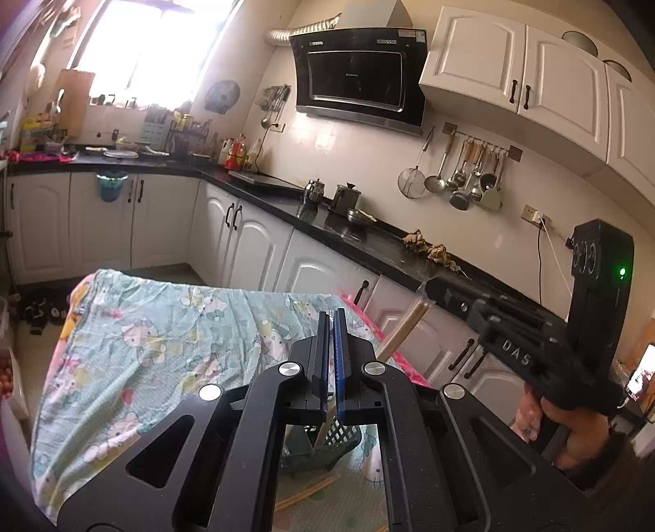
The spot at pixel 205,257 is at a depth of 1.38 m.
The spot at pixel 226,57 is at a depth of 1.41 m.
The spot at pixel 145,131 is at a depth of 1.25 m.
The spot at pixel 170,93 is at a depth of 1.29 m.
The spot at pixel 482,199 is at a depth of 0.98 m.
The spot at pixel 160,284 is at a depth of 0.54 m.
